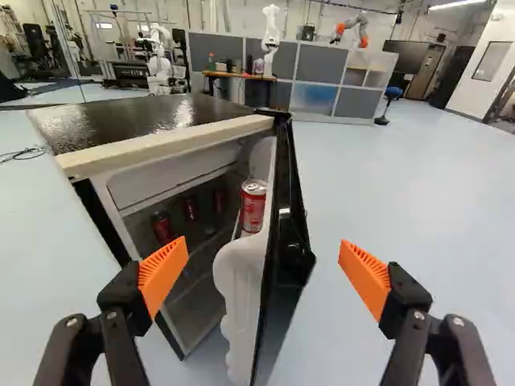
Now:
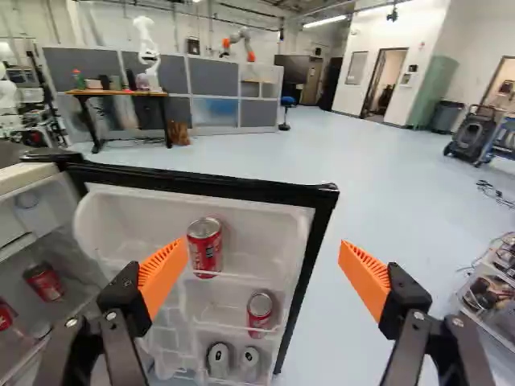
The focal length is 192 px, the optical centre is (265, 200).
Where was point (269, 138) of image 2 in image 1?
[361, 132]
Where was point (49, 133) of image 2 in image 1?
hidden
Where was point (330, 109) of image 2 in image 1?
[443, 107]
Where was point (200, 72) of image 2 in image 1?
[309, 59]
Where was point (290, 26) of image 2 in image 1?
[411, 9]
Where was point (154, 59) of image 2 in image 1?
[276, 45]
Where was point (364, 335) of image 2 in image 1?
hidden
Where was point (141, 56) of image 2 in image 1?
[264, 43]
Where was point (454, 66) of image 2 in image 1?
out of view
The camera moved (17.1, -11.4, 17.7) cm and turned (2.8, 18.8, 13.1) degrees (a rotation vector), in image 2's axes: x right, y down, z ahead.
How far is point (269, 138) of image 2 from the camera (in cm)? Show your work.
In image 1: (361, 132)
Lens distortion: small
With the camera's turn undone = (361, 132) rotated by (-2.8, -18.8, -13.1) degrees = (276, 137)
Disparity in x = 276 - 269 = 7 px, too small to triangulate
Estimated depth: about 380.8 cm
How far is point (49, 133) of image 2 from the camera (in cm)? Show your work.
In image 1: hidden, so can't triangulate
Estimated depth: about 215.0 cm
